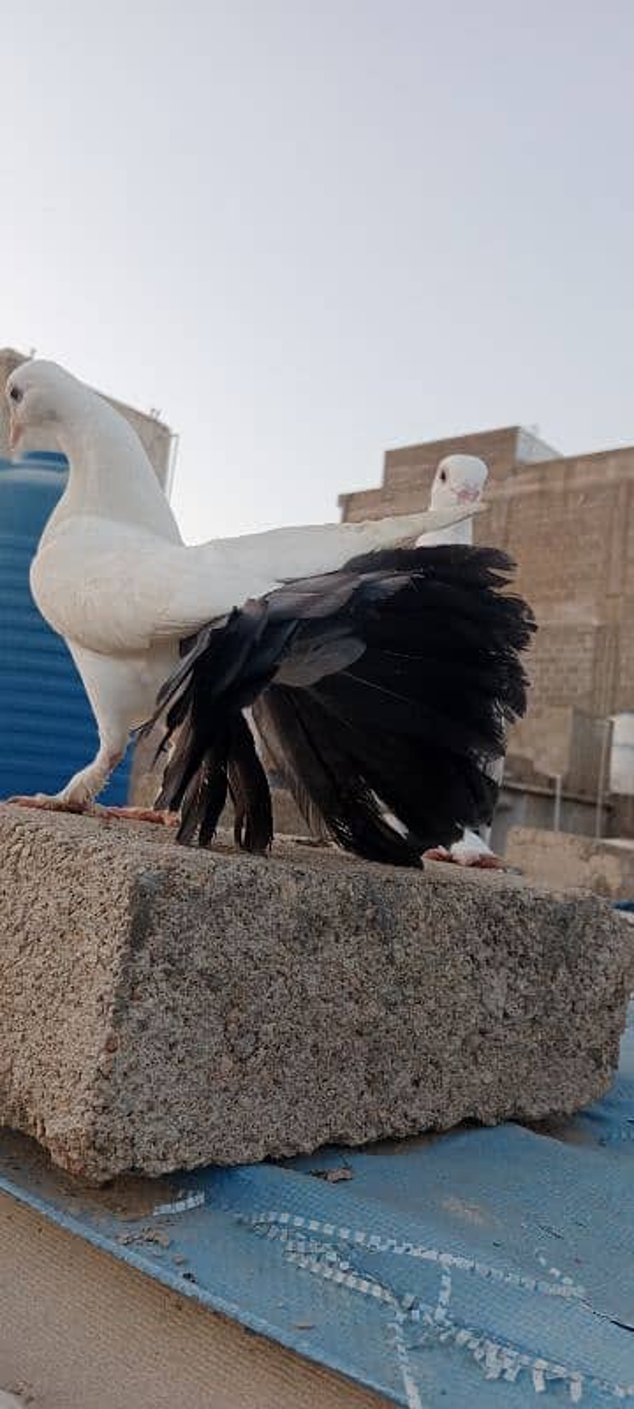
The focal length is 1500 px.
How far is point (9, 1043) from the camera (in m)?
0.492
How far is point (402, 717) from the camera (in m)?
0.538
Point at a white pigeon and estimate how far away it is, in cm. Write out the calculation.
Location: (455, 494)
Opposite edges: (455, 455), (472, 863)
Apparent size = √((472 − 455)² + (863 − 455)²) = 408 px
Actual size ≈ 23.0 cm
Distance from the camera = focal length × actual size ÷ apparent size = 1500 × 23.0 ÷ 408 = 84.6 cm
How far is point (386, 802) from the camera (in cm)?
57.7
